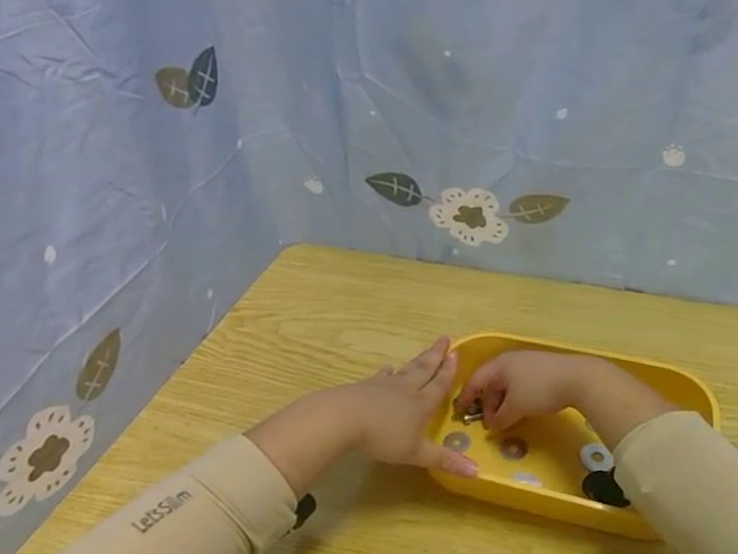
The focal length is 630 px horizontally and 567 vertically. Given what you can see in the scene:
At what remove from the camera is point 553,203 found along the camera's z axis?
0.643 metres

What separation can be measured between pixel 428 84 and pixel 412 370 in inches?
11.87

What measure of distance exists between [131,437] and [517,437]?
1.150 ft

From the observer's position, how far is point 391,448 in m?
0.448

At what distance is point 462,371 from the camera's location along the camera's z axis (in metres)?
0.559

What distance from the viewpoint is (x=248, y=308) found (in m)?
0.751

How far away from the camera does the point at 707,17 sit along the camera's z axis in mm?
463

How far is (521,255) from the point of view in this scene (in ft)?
2.338

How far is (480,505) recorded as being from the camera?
0.517 meters

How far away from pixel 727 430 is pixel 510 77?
414 millimetres

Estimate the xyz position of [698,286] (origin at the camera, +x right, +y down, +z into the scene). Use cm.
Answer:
(36.5, 1.1, 64.6)

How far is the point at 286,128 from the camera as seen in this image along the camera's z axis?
2.352 feet

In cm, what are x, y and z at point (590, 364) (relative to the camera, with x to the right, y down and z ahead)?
(16.8, 7.4, 45.7)

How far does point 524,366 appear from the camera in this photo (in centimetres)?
49.2

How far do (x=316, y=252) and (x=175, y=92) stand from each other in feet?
0.933

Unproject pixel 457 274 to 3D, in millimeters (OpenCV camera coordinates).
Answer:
(109, -3, 764)

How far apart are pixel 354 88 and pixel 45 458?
1.449 feet
